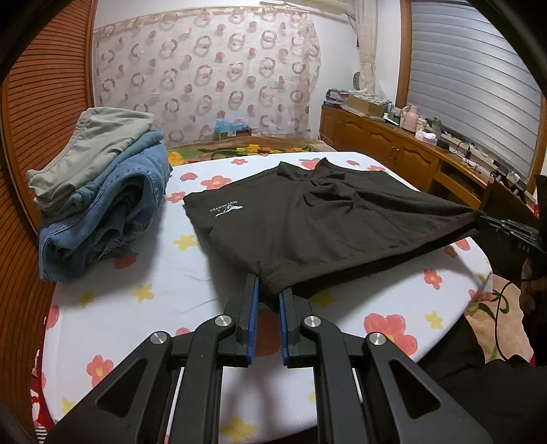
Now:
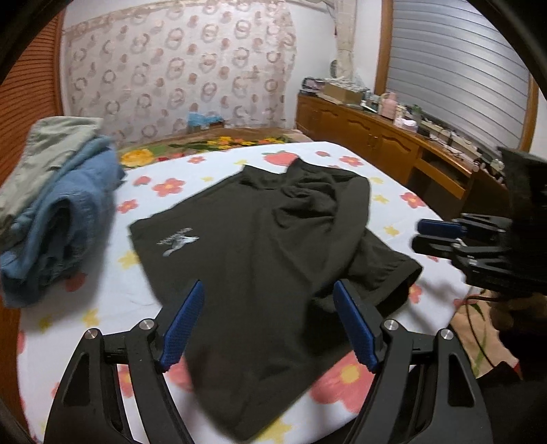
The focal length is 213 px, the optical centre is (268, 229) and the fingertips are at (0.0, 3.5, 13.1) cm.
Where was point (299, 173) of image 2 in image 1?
[325, 170]
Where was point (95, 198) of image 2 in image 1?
[162, 181]
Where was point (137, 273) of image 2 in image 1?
[195, 253]
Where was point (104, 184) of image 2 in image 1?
[164, 172]
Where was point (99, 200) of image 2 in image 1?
[163, 185]
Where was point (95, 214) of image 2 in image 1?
[159, 196]
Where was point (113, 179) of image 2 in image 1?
[168, 171]
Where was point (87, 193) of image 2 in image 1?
[156, 174]
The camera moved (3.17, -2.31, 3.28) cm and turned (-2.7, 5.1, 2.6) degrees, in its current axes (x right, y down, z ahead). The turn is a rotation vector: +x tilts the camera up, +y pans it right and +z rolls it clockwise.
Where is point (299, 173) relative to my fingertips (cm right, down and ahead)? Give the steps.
Match in image 1: (325, 170)
Lens distortion: too large to triangulate
Estimated depth ≈ 32.2 cm
Right of the camera ≈ 4.9 cm
Down from the camera ≈ -8.8 cm
Offset = (right, down, depth) − fingertips = (4.9, -8.8, 32.2) − (0.0, 3.5, 13.1) = (4.9, -12.3, 19.1) cm
Between the fingers? no
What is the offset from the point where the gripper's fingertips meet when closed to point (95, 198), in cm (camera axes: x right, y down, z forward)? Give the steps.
Match in image 1: (162, 181)
Lens distortion: too large to triangulate
Estimated depth ≈ 13.4 cm
Right of the camera ≈ -14.5 cm
Down from the camera ≈ -2.6 cm
Offset = (right, down, depth) − fingertips = (-14.5, -2.6, 13.4) − (0.0, 3.5, 13.1) = (-14.5, -6.1, 0.3) cm
Between the fingers? no
